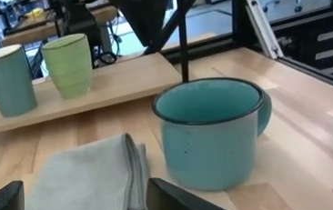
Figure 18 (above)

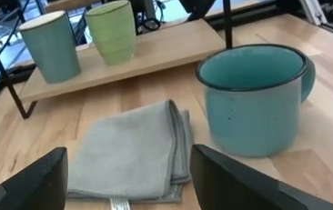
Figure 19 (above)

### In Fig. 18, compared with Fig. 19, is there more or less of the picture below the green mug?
Less

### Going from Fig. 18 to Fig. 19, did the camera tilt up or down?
Down

